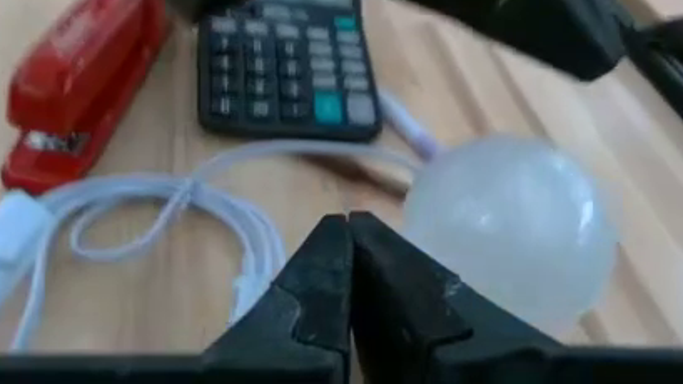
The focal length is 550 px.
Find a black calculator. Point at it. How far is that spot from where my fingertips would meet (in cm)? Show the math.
Where the fingertips would meet: at (351, 248), depth ~ 10.9 cm
Black calculator: at (274, 54), depth ~ 36.3 cm
Forward = object depth - fingertip depth = 36.3 - 10.9 = 25.4 cm
Right of the fingertips ~ -2.6 cm
Down from the fingertips ~ -8.6 cm
Total distance = sqrt(forward**2 + right**2 + down**2) = sqrt(25.4**2 + (-2.6)**2 + (-8.6)**2) = 26.9 cm
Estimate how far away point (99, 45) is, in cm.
28.4
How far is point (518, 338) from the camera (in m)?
0.061
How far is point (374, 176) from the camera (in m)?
0.331
